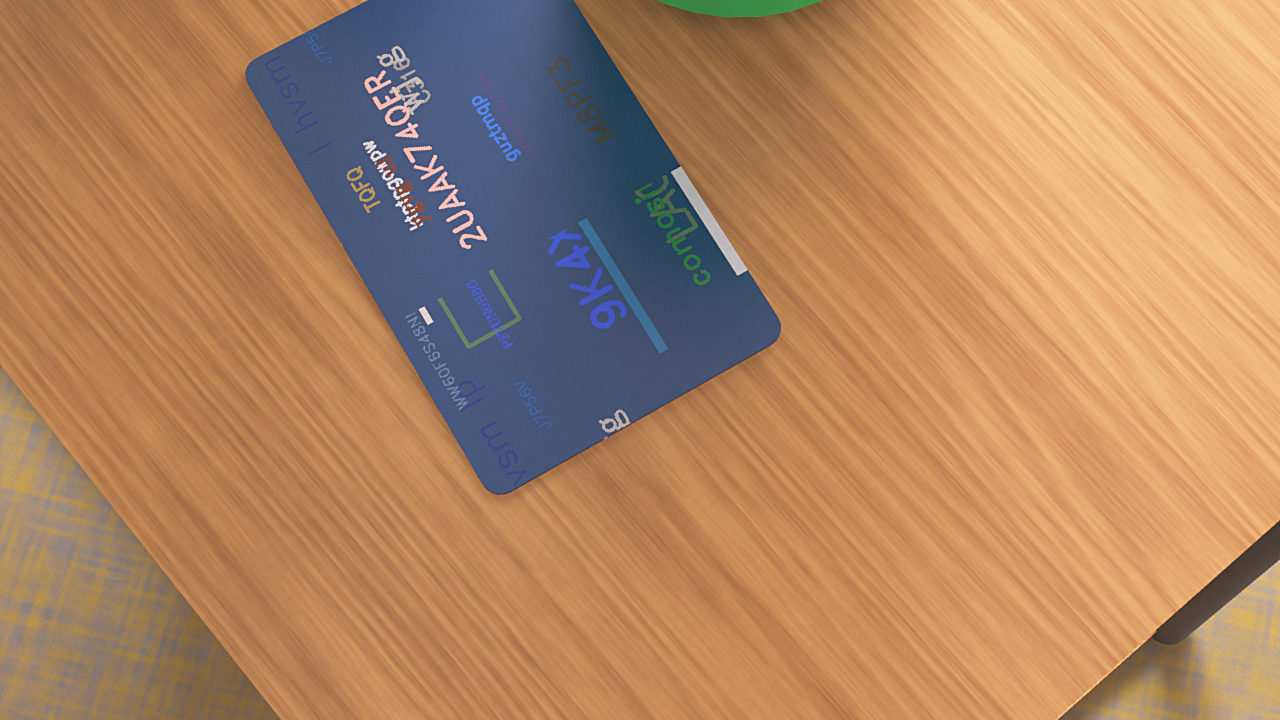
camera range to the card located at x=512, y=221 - 35.8 centimetres
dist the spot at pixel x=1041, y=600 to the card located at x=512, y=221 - 10.3 centimetres
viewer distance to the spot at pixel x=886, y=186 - 36.1 centimetres
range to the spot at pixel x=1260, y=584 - 64.3 centimetres
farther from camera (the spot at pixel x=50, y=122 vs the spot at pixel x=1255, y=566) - the spot at pixel x=1255, y=566
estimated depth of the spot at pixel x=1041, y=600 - 33.9 centimetres
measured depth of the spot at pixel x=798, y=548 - 34.2 centimetres
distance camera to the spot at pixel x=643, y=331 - 35.2 centimetres
